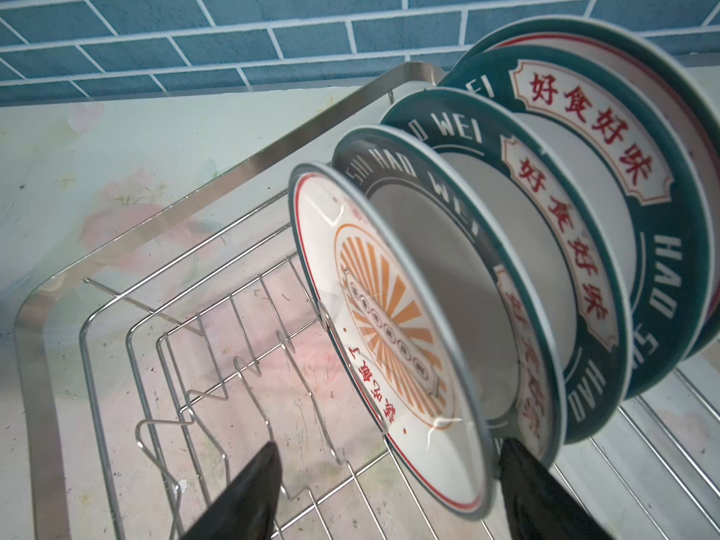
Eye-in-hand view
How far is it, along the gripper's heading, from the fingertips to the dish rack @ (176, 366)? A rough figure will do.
0.16 metres
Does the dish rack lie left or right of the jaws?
left
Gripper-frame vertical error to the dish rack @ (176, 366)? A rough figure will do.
0.10 metres down
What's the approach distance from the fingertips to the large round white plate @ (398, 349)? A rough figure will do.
0.06 metres
